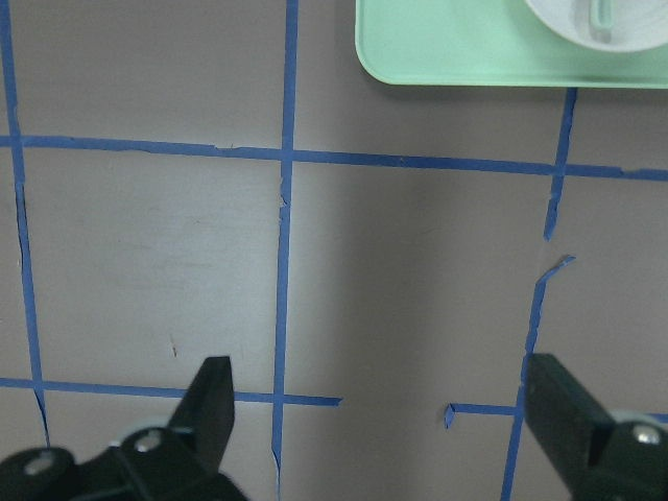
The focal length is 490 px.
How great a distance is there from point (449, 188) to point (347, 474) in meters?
0.31

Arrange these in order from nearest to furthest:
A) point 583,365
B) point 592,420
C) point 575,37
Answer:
1. point 592,420
2. point 575,37
3. point 583,365

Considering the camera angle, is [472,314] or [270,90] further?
[472,314]

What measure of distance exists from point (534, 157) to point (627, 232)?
11.2 cm

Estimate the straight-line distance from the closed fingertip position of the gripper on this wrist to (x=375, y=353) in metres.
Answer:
0.32

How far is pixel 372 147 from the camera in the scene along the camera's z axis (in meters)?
0.42

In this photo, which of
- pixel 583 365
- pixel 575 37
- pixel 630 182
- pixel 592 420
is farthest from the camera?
pixel 583 365

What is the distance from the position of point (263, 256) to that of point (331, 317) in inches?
3.39

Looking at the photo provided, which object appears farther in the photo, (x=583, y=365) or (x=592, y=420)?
(x=583, y=365)

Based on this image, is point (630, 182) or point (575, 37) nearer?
point (575, 37)

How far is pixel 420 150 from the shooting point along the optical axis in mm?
424

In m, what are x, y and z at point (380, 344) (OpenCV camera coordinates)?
(0.036, 0.092, 0.467)

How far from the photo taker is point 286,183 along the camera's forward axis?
1.414 ft

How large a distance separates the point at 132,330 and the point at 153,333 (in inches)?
0.82

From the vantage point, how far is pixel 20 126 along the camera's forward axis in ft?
1.38

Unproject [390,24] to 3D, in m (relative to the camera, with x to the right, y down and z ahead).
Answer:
(0.039, -0.183, 0.399)

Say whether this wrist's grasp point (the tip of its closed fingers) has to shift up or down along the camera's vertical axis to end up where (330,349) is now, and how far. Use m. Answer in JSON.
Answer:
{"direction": "down", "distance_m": 0.058}

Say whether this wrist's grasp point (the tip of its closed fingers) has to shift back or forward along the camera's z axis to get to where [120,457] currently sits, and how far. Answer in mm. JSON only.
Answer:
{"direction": "back", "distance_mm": 65}

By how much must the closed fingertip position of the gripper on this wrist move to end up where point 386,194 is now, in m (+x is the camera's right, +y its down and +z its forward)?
(0.028, -0.087, 0.274)

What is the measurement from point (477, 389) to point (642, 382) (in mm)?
160

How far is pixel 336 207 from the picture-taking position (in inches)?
17.17

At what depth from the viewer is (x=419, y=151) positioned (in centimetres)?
42.4

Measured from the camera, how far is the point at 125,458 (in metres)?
0.09

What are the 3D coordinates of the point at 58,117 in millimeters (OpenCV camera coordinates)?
(-244, -113, 419)

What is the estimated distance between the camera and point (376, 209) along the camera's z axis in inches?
17.17

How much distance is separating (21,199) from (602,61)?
516 millimetres

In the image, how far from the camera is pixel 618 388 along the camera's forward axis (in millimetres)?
476
